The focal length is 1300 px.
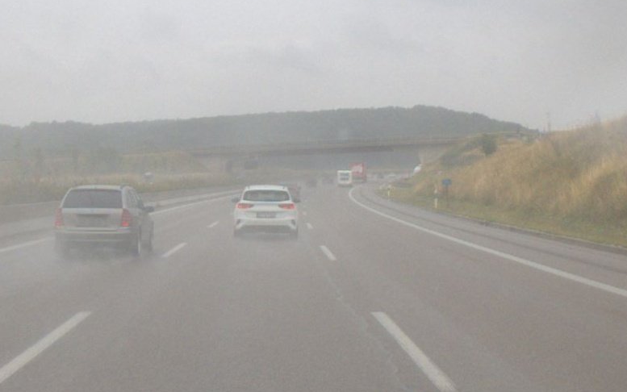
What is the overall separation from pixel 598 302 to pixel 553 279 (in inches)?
176

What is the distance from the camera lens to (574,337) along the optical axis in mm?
13348

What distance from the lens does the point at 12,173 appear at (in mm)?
23613

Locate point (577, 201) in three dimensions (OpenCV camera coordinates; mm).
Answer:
(10205, 190, 50732)

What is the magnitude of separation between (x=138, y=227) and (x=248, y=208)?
34.5ft

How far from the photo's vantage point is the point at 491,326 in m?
14.4

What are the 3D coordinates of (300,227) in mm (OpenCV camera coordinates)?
(-351, 774, 34427)

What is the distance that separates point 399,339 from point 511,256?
51.9 feet

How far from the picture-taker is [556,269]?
23.9 metres

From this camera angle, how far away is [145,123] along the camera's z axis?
23.9 meters

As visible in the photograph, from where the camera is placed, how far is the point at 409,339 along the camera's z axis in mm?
13046

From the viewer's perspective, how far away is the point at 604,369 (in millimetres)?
11102

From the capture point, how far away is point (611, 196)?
44831mm

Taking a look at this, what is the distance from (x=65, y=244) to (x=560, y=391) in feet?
50.0

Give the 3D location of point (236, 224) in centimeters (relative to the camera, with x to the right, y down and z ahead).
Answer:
(-204, 71, 3415)

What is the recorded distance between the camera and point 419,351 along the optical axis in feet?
39.7
